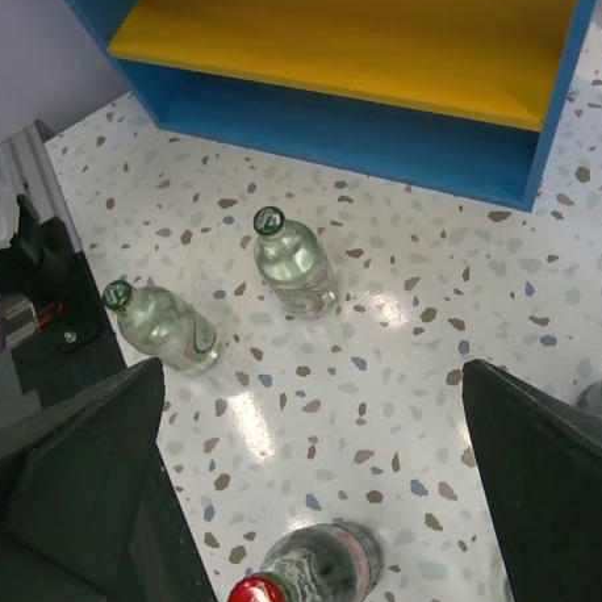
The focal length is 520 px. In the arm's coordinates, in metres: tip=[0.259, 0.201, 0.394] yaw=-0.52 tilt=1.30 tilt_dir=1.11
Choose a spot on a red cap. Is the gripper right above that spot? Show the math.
Red cap: at (258, 596)
Going straight down, the gripper lands at: (399, 485)
Gap right in the picture ≈ -0.046 m
Gap up in the picture ≈ -0.068 m
Picture right, in the arm's axes = (cos(yaw), sin(yaw)) = (cos(-0.52), sin(-0.52)) = (0.868, -0.497)
Picture up, in the arm's axes = (-sin(yaw), cos(yaw)) = (0.497, 0.868)
Move = gap right × picture right + gap up × picture up = -0.046 × (0.868, -0.497) + (-0.068) × (0.497, 0.868) = (-0.074, -0.036) m
Goal = tip + move = (0.259, 0.201) + (-0.074, -0.036) = (0.185, 0.165) m
Length of the move = √((-0.074)² + (-0.036)²) = 0.082 m
Lined up (within 0.02 m)? 0.082 ≥ 0.02, so no
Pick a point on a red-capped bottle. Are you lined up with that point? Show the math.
Red-capped bottle: at (322, 569)
Going straight down, the gripper lands at: (399, 485)
Gap right in the picture ≈ -0.033 m
Gap up in the picture ≈ -0.061 m
Picture right, in the arm's axes = (cos(yaw), sin(yaw)) = (cos(-0.52), sin(-0.52)) = (0.868, -0.497)
Picture up, in the arm's axes = (-sin(yaw), cos(yaw)) = (0.497, 0.868)
Move = gap right × picture right + gap up × picture up = -0.033 × (0.868, -0.497) + (-0.061) × (0.497, 0.868) = (-0.059, -0.037) m
Goal = tip + move = (0.259, 0.201) + (-0.059, -0.037) = (0.200, 0.164) m
Length of the move = √((-0.059)² + (-0.037)²) = 0.070 m
Lined up (within 0.02 m)? 0.070 ≥ 0.02, so no
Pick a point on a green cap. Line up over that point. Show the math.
Green cap: at (270, 218)
Going straight down, the gripper lands at: (399, 485)
Gap right in the picture ≈ -0.082 m
Gap up in the picture ≈ 0.196 m
Picture right, in the arm's axes = (cos(yaw), sin(yaw)) = (cos(-0.52), sin(-0.52)) = (0.868, -0.497)
Picture up, in the arm's axes = (-sin(yaw), cos(yaw)) = (0.497, 0.868)
Move = gap right × picture right + gap up × picture up = -0.082 × (0.868, -0.497) + 0.196 × (0.497, 0.868) = (0.026, 0.211) m
Goal = tip + move = (0.259, 0.201) + (0.026, 0.211) = (0.285, 0.412) m
Length of the move = √(0.026² + 0.211²) = 0.213 m
Lined up already (within 0.02 m)? 0.213 ≥ 0.02, so no
